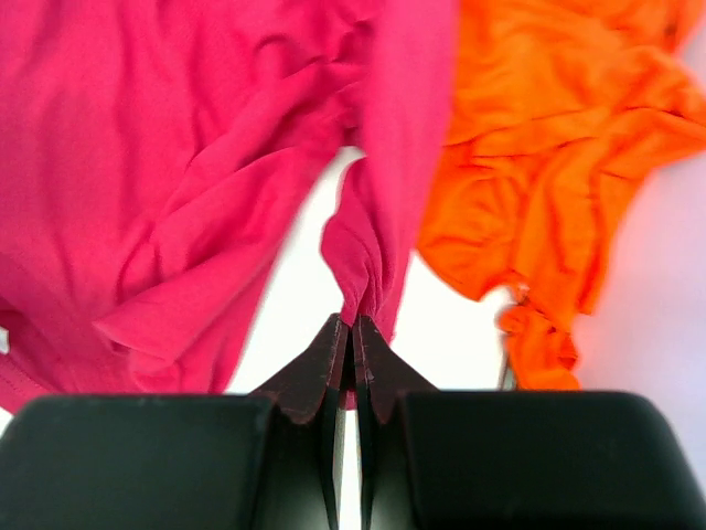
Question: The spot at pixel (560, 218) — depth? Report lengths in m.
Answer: 0.359 metres or so.

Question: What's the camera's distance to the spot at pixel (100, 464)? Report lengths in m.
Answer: The camera is 0.030 metres from the spot at pixel (100, 464).

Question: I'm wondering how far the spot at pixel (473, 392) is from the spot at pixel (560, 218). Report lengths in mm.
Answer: I'd say 369 millimetres.

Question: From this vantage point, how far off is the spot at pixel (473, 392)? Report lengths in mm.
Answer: Around 34 millimetres.

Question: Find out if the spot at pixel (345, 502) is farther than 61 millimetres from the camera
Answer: Yep

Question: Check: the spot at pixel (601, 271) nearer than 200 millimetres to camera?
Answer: Nope

